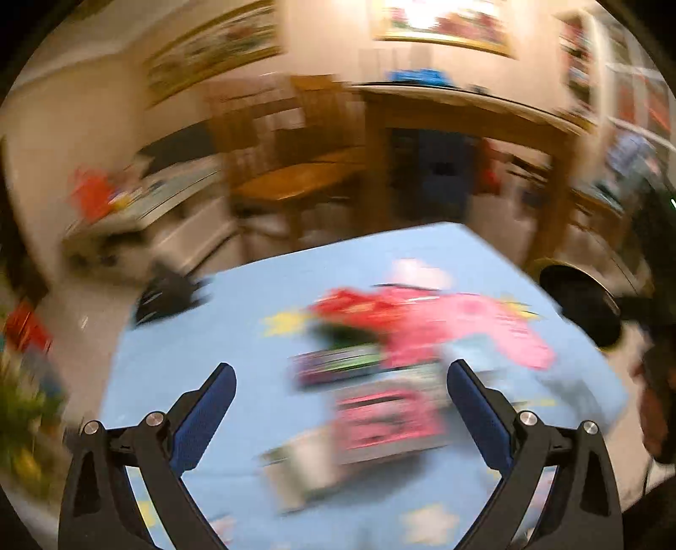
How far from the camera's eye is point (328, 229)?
1.44 metres

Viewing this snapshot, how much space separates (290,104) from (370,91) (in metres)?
0.59

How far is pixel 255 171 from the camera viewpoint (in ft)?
3.31

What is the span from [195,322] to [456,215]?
1.56 metres

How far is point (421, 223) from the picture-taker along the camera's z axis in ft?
4.83

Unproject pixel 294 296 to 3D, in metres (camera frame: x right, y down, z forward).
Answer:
(-0.060, 0.006, 0.341)

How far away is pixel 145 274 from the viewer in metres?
1.12

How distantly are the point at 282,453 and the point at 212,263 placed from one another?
1323mm

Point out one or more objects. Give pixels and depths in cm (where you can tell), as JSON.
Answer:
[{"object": "table", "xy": [429, 109], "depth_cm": 62.7}, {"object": "light blue cloth", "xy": [254, 317], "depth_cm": 31.7}, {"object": "pink patterned packet", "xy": [389, 419], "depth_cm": 15.7}, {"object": "red wrapper", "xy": [355, 303], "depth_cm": 29.2}, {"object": "whitish carton", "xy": [302, 470], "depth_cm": 15.7}, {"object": "black liner", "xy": [583, 305]}]

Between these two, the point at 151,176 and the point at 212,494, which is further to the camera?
the point at 151,176

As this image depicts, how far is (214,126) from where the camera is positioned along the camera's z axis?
767mm

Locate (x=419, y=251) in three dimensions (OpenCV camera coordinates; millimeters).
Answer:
(128, -64, 398)

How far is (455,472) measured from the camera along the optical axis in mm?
155

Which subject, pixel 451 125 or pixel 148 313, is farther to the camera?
pixel 451 125

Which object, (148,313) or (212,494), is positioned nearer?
(212,494)

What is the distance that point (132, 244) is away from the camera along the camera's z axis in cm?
104.6

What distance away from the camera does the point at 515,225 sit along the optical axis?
56.44 inches

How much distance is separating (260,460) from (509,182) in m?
2.54
